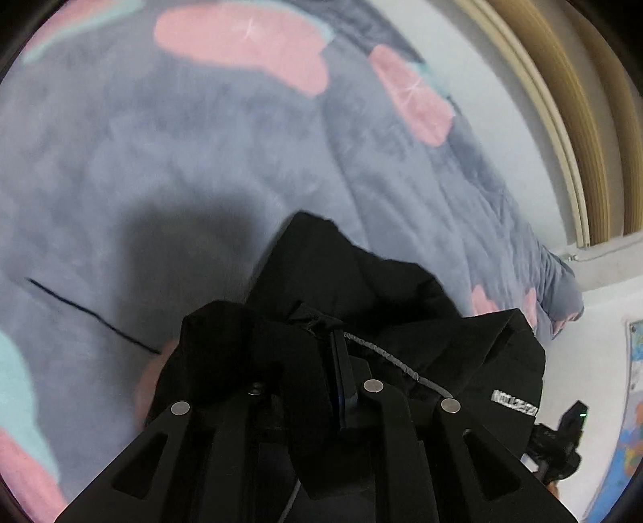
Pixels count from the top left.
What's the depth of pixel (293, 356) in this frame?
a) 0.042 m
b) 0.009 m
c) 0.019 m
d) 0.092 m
d
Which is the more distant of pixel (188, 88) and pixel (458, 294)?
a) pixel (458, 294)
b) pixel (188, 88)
a
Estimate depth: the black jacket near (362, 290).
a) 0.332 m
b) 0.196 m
b
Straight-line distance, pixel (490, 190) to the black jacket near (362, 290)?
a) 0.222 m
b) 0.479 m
b
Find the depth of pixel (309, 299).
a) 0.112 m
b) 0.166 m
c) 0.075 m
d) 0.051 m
b
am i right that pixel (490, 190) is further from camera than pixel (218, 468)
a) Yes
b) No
a
